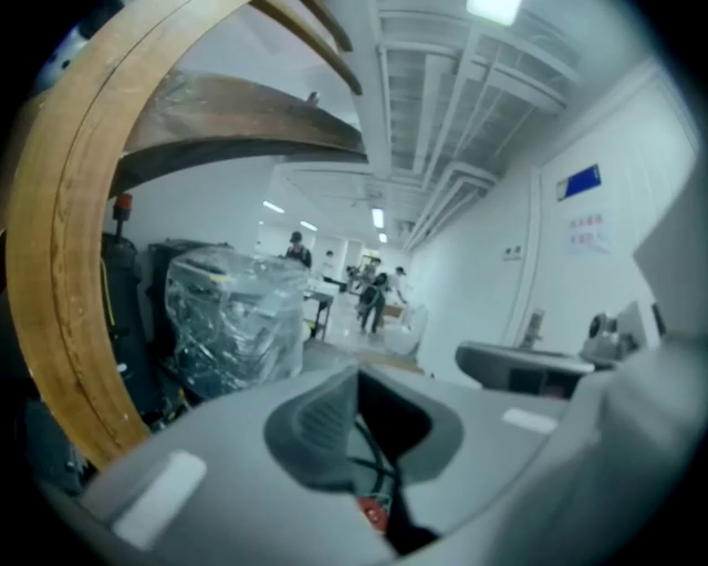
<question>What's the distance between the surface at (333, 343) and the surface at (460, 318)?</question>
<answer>Best guess: 70.5 in.</answer>
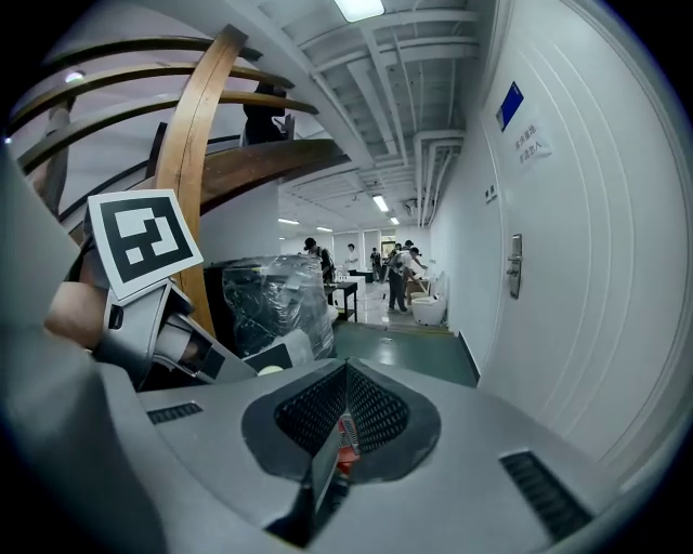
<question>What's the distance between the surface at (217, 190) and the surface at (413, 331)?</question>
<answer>Best guess: 98.9 in.</answer>
